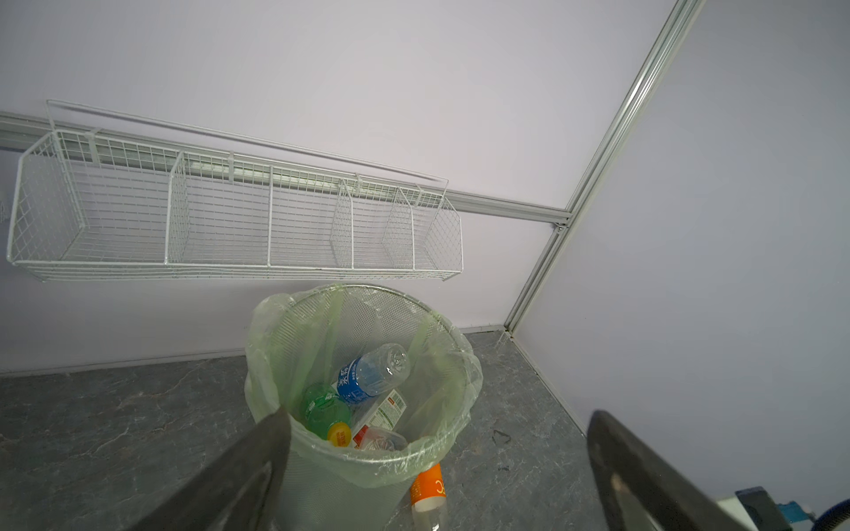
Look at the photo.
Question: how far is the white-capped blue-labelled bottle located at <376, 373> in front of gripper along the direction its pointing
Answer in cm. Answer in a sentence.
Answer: The white-capped blue-labelled bottle located at <376, 373> lies ahead of the gripper tips, along the gripper axis, by 28.7 cm.

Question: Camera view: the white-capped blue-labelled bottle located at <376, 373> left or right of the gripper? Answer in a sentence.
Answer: Relative to the end effector, the white-capped blue-labelled bottle located at <376, 373> falls on the left.

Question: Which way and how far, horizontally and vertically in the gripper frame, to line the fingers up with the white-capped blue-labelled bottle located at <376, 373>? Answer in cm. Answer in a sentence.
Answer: The in-plane displacement from the gripper axis to the white-capped blue-labelled bottle located at <376, 373> amounts to 8.1 cm left and 27.1 cm down.

